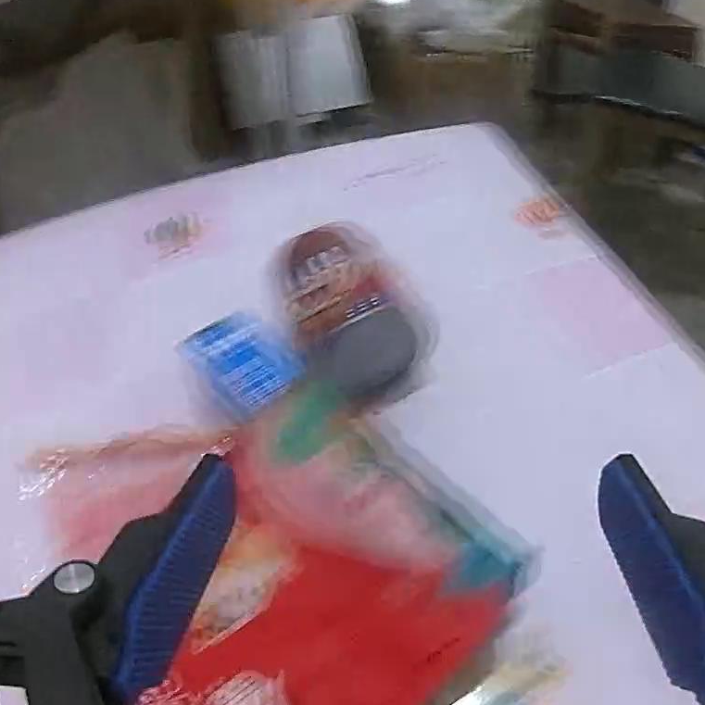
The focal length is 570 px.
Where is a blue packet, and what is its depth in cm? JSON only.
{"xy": [240, 360], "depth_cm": 28.6}
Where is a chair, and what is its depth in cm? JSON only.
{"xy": [678, 69], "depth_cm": 98.8}
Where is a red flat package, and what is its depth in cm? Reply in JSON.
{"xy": [335, 661], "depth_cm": 18.9}
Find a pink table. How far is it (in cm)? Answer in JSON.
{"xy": [41, 366], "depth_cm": 33.9}
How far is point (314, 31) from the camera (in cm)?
149.0
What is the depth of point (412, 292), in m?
0.390
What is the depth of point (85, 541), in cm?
25.1
